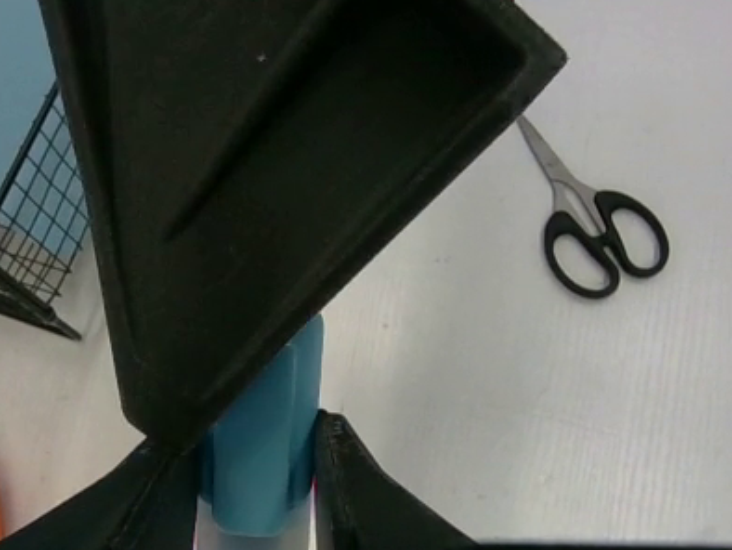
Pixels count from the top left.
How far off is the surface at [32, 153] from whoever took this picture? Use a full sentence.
From where the picture was taken, the surface at [32, 153] is about 30.5 centimetres away.
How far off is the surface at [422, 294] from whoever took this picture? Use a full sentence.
From where the picture was taken, the surface at [422, 294] is about 38.3 centimetres away.
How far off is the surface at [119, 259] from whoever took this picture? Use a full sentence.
From where the picture was taken, the surface at [119, 259] is about 10.0 centimetres away.
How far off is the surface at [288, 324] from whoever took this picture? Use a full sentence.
From where the picture was taken, the surface at [288, 324] is about 10.1 centimetres away.
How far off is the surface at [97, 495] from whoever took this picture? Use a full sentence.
From where the picture was taken, the surface at [97, 495] is about 9.3 centimetres away.
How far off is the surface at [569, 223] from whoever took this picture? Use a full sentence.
From where the picture was taken, the surface at [569, 223] is about 39.1 centimetres away.
